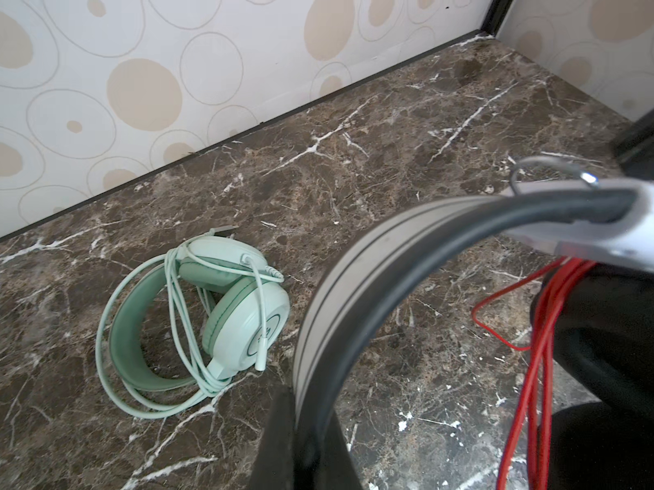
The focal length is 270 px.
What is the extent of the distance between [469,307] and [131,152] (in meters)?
0.57

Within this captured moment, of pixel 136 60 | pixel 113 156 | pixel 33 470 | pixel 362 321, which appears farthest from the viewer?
pixel 113 156

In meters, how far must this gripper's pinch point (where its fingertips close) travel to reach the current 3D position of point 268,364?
0.26

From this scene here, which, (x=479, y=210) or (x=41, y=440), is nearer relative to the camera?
(x=479, y=210)

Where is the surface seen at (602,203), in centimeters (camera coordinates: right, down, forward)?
(6.5, -0.9, 7.2)

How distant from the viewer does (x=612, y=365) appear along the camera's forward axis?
0.408 ft

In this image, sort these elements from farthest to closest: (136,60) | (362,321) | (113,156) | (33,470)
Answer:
(113,156) > (136,60) > (33,470) > (362,321)

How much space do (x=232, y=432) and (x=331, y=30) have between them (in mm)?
602

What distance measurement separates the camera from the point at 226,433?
29.5cm

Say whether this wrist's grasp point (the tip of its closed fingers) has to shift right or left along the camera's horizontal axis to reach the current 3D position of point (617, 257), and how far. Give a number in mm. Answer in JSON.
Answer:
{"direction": "right", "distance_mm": 84}

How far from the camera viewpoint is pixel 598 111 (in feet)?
1.75

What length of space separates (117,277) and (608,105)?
93.1cm

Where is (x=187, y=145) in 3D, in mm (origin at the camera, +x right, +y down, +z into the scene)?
(-265, -175, 493)

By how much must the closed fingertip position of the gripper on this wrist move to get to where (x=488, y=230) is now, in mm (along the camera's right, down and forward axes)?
(46, -54, -28)

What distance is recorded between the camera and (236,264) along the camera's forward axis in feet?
0.94

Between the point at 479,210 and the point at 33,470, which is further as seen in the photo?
the point at 33,470

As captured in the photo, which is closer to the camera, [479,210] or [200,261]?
[479,210]

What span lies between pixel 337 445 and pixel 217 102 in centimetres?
53.5

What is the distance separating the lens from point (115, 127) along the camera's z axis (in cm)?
40.7

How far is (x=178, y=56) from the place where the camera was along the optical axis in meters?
0.39

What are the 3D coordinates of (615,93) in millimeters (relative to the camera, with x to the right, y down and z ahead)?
(546, -271, 581)

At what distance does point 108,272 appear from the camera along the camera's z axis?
0.37 metres

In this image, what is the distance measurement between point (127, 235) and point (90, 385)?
0.20m

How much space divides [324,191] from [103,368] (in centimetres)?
36.3

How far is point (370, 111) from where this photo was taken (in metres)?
0.53

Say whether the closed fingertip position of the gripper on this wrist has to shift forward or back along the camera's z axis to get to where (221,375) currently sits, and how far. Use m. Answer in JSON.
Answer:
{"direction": "forward", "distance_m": 0.176}

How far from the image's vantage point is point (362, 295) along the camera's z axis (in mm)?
66
